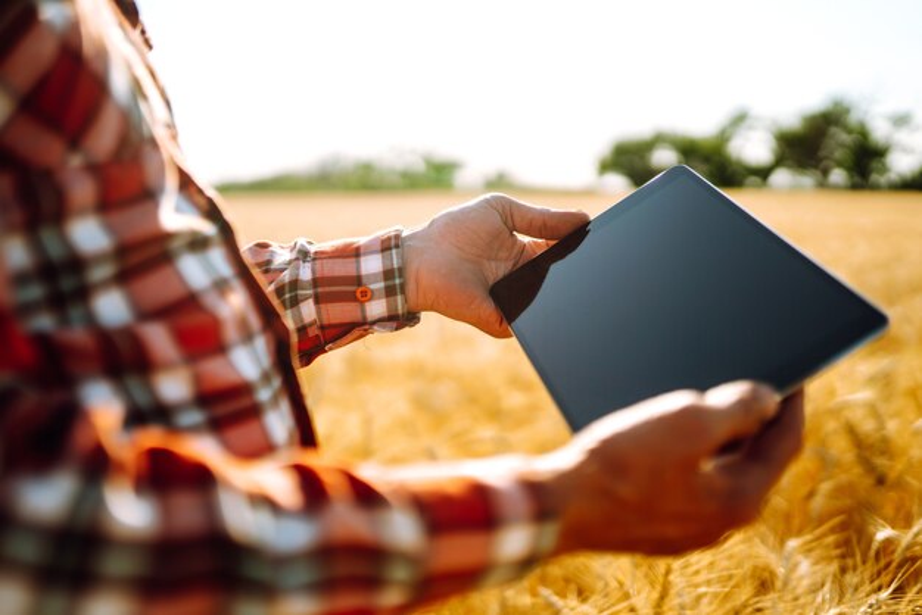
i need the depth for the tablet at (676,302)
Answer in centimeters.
55.2 centimeters
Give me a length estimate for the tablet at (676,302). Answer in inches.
9.4 inches
